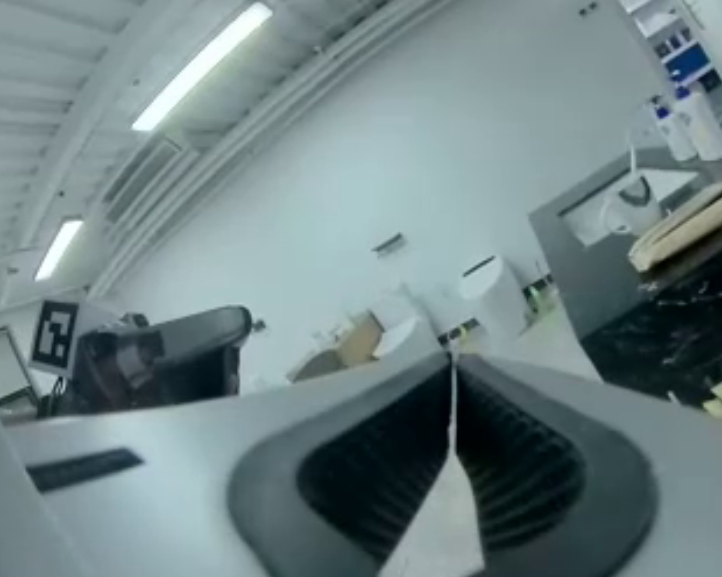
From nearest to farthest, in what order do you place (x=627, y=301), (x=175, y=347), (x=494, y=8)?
(x=175, y=347), (x=627, y=301), (x=494, y=8)

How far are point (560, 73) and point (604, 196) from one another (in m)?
2.003

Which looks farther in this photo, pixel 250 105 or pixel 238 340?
pixel 250 105

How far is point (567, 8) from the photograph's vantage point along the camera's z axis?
1.869 meters

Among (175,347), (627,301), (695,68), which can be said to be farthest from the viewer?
(695,68)

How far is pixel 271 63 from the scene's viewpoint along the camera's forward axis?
102.04 inches

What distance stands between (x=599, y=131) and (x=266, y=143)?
2977mm

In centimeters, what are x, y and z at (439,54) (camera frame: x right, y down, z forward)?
(56.9, -189.1, 237.8)

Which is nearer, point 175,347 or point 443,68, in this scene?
point 175,347

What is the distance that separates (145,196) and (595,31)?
4.380 metres

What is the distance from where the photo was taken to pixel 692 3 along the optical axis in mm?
1224

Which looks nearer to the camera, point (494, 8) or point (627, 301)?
point (627, 301)

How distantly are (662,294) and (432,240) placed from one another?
8.636 feet

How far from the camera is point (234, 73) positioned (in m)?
2.487

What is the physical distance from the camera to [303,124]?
2981mm

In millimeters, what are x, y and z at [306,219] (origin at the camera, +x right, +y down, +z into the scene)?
(-513, -612, 3263)

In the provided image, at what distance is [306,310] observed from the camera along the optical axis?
3.571m

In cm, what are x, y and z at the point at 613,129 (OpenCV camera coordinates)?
(199.1, -118.4, 209.3)

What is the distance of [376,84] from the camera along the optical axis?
2.643m

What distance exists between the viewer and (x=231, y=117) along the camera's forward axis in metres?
3.107

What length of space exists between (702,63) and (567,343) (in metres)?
4.873

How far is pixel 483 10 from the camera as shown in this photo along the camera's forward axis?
6.959ft

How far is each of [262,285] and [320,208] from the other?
3.413ft
